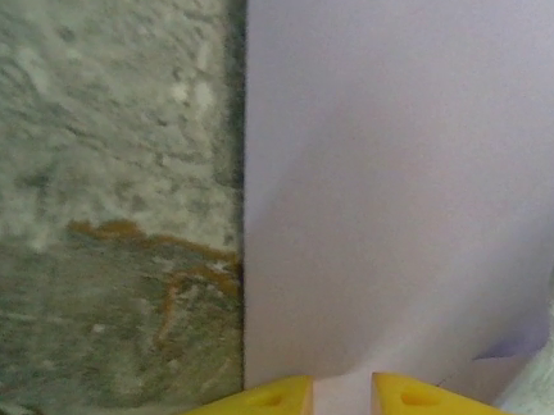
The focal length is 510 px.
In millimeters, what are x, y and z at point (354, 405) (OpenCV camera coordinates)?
(16, 42, 104)

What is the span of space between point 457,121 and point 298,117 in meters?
0.035

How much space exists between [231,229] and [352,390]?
0.052 m

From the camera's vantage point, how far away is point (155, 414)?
0.075 meters

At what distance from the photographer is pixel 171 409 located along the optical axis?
0.076 m

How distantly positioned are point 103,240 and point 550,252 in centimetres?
11.8

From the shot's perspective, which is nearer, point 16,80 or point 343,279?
point 16,80

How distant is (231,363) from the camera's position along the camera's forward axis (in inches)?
3.12

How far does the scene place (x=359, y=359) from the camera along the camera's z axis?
0.322 ft

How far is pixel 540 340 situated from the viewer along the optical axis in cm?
15.2

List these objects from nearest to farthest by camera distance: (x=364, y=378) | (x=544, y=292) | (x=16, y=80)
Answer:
(x=16, y=80), (x=364, y=378), (x=544, y=292)

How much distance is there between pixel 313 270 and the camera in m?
0.081

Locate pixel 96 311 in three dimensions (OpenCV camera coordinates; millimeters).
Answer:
(-21, 13, 63)

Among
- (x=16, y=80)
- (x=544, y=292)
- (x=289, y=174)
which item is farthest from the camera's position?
(x=544, y=292)

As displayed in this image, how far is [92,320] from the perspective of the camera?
2.48 inches

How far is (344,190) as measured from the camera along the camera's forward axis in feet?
0.253

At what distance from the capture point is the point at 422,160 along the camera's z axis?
0.084m

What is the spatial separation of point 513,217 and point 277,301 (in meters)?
0.064

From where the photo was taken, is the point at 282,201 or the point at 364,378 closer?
the point at 282,201

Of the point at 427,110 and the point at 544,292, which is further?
the point at 544,292

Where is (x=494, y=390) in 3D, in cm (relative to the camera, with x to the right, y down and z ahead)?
(6.7, 5.6, 14.8)

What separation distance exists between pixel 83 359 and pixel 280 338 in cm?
3.0

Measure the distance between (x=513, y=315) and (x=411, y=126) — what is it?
0.271 feet
